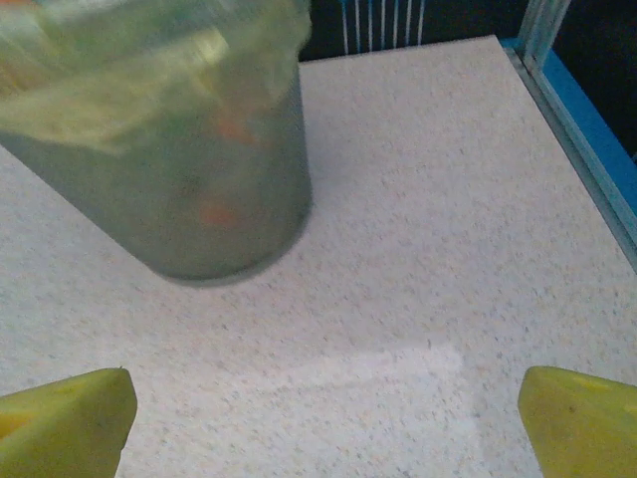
Prompt: Please determine how far apart the bin located at (170,190) and the surface at (201,337) are. Reply in plain English.
Response: About 16.6 cm apart.

Prompt: Measure the straight-line distance from the surface at (376,162) to the surface at (380,284). Reply in plain English.
Response: approx 16.1 cm

Prompt: depth check: the surface at (139,410) vs the bin located at (170,190), which is farther
Reply in plain English.
Response: My answer is the surface at (139,410).

Prompt: From where this photo was taken, how far away is the surface at (360,379)? Reply in plain English.
Response: It's roughly 33.4 cm from the lens.

